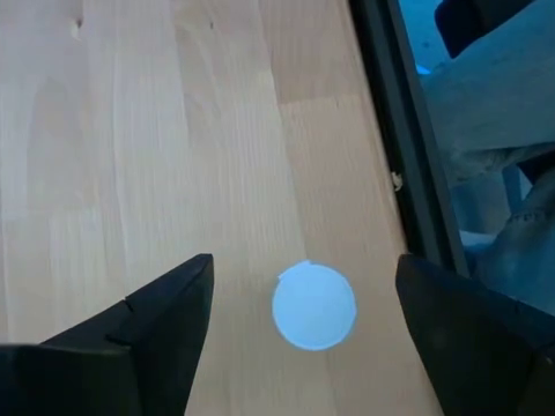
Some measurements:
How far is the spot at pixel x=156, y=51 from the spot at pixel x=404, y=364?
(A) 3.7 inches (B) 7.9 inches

B

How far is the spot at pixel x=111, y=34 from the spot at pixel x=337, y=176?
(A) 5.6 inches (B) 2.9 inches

A

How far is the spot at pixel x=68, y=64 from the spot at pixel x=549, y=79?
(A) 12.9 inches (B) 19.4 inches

B

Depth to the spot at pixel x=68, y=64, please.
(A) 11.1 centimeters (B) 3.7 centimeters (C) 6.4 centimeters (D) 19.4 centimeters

D

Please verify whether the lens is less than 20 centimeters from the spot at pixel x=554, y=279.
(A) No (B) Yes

A

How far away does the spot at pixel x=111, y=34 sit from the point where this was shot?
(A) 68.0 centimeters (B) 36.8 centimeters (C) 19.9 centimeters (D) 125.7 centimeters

C

